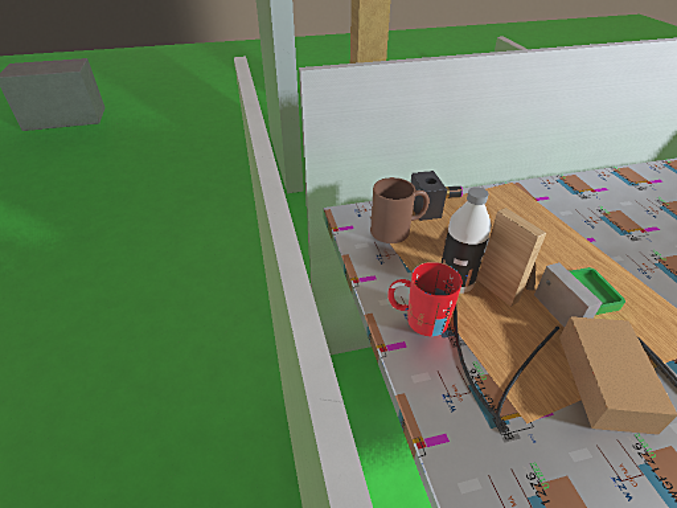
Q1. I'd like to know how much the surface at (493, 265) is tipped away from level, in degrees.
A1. 90°

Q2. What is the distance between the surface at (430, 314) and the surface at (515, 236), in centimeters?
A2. 18.0 centimetres

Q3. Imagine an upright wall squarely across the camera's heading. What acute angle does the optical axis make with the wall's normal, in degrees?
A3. 41°

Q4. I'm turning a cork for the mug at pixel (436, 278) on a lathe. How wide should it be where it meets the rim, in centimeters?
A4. 7.1 centimetres

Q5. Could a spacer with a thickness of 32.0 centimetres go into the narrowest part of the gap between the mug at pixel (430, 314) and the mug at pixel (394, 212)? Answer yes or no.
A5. no

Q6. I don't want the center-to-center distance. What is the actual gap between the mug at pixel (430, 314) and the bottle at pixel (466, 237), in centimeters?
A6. 4.5 centimetres

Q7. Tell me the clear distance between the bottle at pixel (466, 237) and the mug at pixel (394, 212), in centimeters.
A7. 10.5 centimetres

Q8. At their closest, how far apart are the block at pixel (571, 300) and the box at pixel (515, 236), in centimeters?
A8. 3.6 centimetres

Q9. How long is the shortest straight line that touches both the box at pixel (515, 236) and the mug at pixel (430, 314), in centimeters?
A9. 10.0 centimetres

